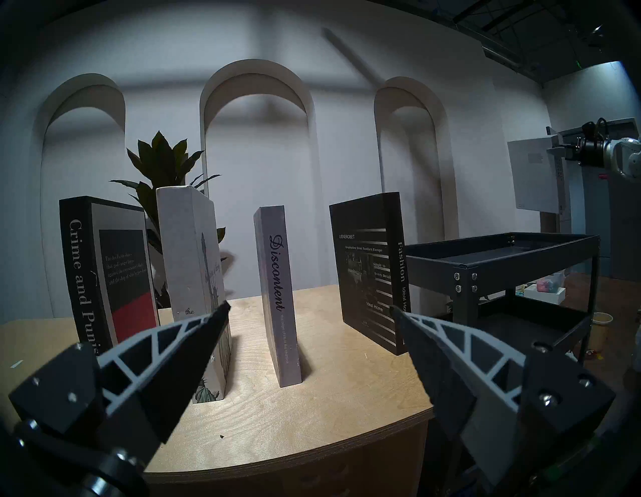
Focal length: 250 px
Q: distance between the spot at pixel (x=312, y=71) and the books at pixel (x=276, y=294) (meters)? 1.94 metres
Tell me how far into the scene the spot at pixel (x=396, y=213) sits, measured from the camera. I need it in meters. 0.35 metres
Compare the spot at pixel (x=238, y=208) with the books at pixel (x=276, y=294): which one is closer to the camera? the books at pixel (x=276, y=294)
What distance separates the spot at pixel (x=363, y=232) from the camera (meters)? 0.40 metres
